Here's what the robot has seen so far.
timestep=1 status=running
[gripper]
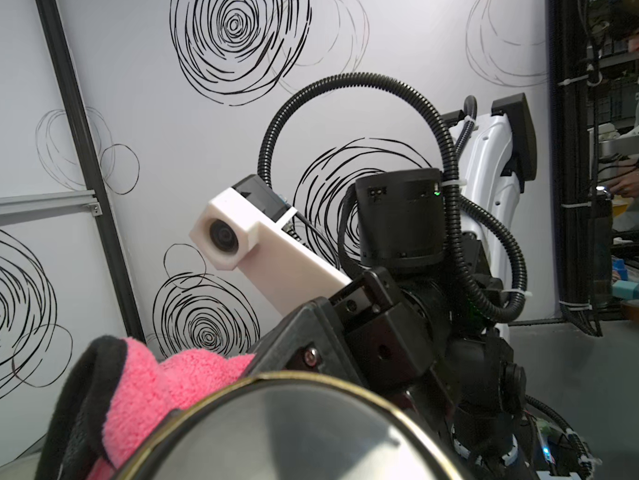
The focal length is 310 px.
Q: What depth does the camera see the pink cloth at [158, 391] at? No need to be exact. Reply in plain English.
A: It's 97mm away.
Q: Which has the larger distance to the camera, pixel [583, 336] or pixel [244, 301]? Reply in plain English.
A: Pixel [244, 301].
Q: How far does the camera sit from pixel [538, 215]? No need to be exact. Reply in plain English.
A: Approximately 641mm.
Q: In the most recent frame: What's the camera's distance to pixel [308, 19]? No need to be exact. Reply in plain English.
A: Roughly 626mm from the viewpoint.
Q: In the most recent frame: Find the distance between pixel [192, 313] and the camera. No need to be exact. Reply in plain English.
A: Its depth is about 804mm.
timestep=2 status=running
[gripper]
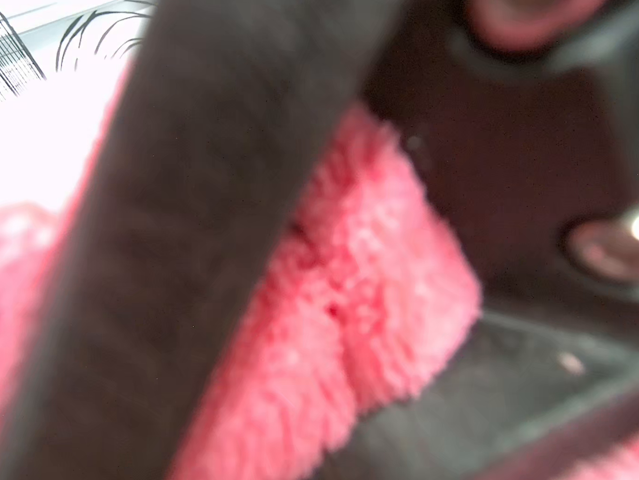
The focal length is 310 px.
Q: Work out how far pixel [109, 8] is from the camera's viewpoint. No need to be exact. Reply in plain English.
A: It's roughly 508mm from the lens.
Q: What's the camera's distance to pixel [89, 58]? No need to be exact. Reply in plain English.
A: I'd say 494mm.
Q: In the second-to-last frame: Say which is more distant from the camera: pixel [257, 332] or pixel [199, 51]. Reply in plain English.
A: The farther one is pixel [257, 332].
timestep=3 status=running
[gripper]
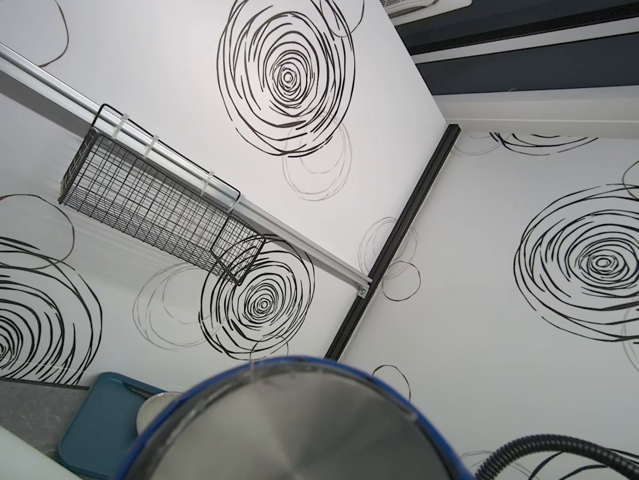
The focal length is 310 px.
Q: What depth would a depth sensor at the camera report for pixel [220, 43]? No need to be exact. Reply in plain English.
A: 544mm or so.
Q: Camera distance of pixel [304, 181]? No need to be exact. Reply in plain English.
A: About 739mm.
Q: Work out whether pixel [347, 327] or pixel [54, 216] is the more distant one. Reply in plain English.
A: pixel [347, 327]
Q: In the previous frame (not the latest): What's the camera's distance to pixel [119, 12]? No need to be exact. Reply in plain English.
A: 522mm.
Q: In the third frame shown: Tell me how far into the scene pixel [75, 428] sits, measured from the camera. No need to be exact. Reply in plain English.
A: I'd say 444mm.
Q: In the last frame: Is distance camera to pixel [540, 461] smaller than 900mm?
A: yes
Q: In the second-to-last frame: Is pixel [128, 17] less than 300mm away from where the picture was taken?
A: no
